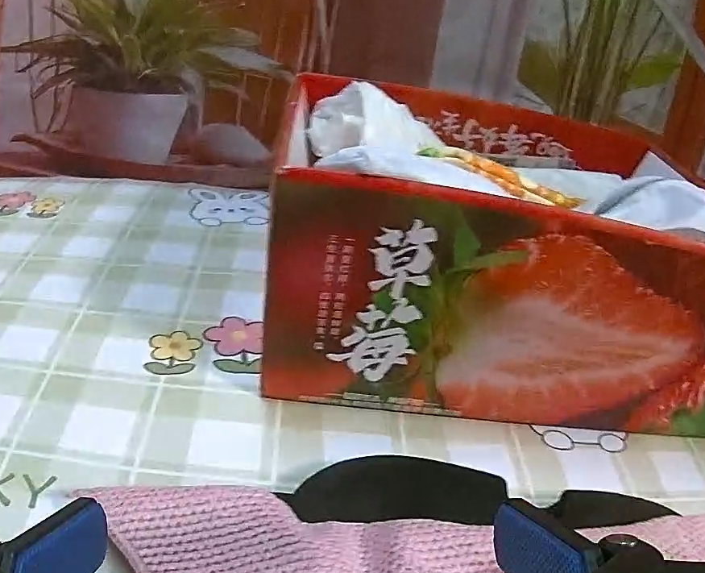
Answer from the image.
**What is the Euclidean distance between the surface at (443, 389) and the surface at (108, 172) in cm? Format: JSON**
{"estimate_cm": 53.4}

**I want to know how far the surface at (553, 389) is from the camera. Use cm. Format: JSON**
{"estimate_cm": 31.0}

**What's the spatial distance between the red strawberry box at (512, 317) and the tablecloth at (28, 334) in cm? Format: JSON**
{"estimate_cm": 27.5}

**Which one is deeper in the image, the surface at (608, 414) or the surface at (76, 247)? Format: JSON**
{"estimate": "surface at (76, 247)"}

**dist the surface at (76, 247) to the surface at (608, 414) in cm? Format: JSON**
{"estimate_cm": 38.4}

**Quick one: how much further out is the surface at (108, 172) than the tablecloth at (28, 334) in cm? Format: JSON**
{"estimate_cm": 34.8}

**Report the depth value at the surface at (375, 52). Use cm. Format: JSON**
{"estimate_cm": 60.5}

